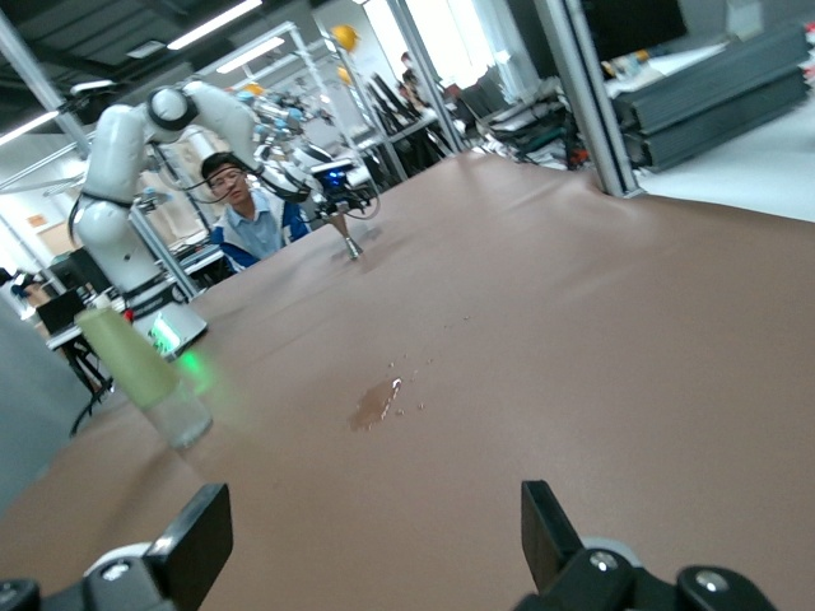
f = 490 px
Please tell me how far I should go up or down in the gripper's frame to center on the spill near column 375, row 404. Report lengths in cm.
down: 10.4 centimetres
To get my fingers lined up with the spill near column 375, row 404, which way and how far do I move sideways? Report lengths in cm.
left: 2.8 centimetres
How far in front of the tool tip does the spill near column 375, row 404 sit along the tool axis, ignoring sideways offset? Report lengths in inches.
about 16.4 inches
